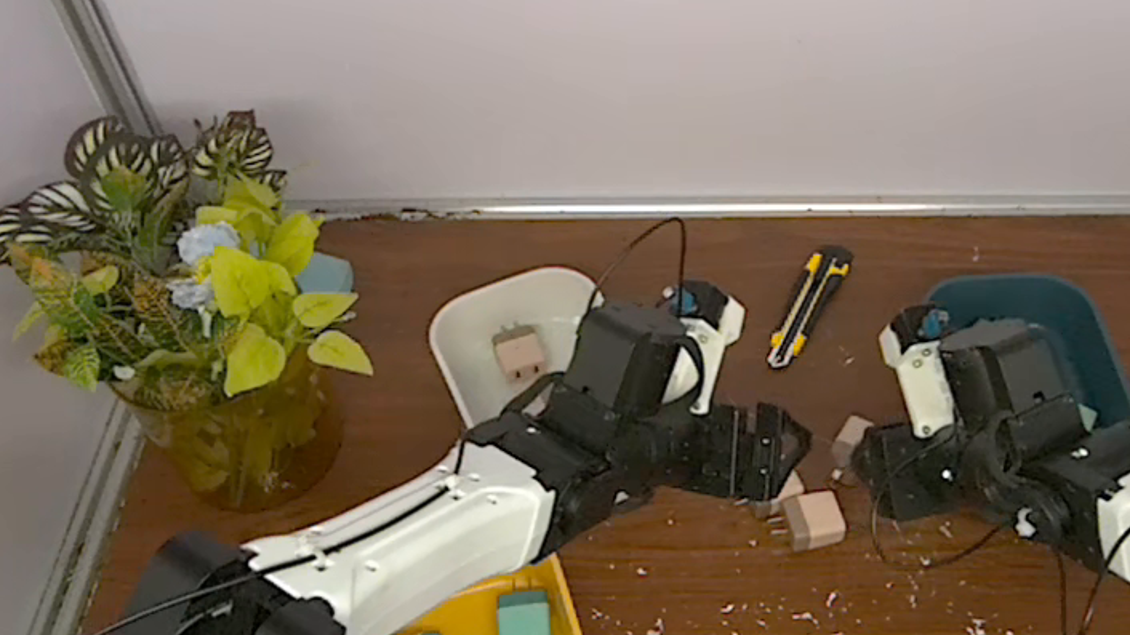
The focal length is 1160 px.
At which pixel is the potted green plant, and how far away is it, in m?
(181, 277), 0.848 m
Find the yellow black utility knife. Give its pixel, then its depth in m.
(823, 271), 1.161 m
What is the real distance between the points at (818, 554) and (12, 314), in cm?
64.6
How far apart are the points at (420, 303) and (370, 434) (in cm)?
13.0
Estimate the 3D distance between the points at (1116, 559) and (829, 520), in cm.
36.3
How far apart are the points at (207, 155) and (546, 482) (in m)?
0.45
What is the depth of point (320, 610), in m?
0.49
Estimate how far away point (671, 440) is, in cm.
77.1
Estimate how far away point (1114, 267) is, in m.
1.21
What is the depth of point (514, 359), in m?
1.09
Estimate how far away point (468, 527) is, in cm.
58.8
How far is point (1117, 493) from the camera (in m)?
0.62
